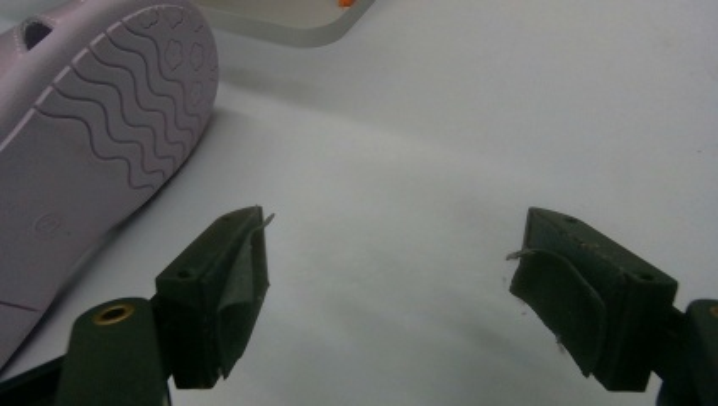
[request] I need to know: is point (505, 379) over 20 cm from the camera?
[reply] No
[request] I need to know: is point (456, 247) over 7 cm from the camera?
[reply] Yes
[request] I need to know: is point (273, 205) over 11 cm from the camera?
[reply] Yes
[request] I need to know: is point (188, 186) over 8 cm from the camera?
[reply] Yes
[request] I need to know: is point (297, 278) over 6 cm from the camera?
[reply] Yes
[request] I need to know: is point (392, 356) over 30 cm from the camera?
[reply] No
